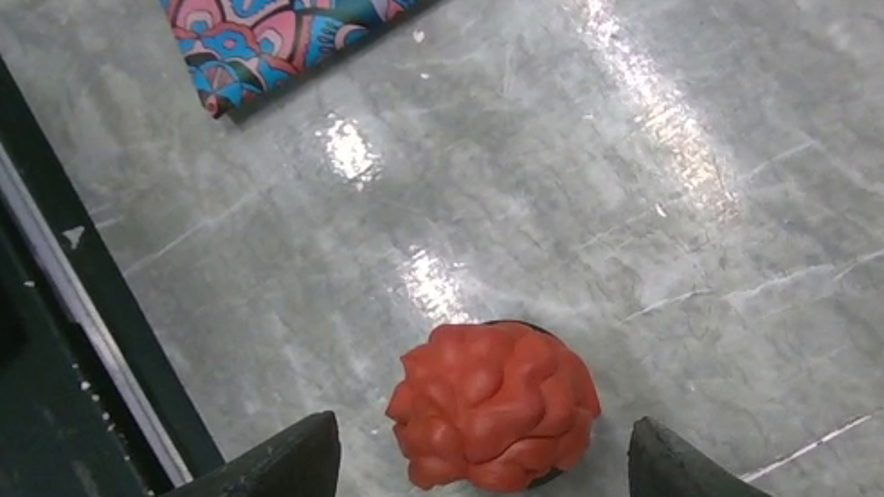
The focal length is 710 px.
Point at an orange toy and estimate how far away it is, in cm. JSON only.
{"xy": [496, 407], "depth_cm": 13.9}
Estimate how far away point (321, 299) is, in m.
0.207
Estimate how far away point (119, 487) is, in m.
0.222
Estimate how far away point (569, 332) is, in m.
0.192
